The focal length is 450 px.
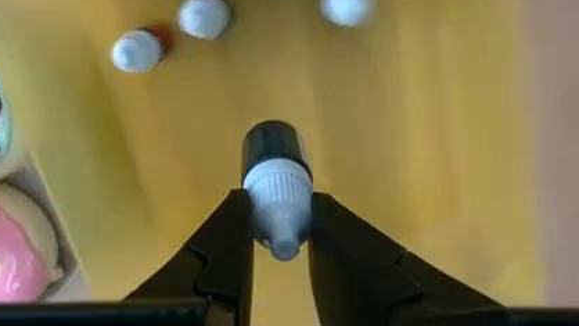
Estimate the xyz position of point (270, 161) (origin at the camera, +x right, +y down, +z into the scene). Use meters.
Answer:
(-0.005, 0.000, 0.107)

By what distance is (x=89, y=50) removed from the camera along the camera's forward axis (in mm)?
218

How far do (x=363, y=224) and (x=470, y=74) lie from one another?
0.156 m

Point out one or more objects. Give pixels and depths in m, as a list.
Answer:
- tiny food coloring bottle (276, 168): 0.105 m
- tray floor (428, 93): 0.223 m

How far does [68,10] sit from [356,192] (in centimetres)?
17.5

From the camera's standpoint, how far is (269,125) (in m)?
0.127

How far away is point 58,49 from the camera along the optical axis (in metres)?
0.216

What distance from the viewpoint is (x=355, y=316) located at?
75 millimetres

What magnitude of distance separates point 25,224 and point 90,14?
11.8 centimetres

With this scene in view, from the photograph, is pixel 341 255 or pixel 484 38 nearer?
pixel 341 255

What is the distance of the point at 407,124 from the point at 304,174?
0.444 feet

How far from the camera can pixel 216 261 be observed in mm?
70

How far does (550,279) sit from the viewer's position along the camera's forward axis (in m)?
0.262

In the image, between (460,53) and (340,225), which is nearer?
(340,225)

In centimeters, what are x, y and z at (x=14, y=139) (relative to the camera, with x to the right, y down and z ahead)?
(-13.4, -1.1, 20.6)

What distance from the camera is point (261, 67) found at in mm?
220

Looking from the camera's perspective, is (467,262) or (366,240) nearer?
(366,240)

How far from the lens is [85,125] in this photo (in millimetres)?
221
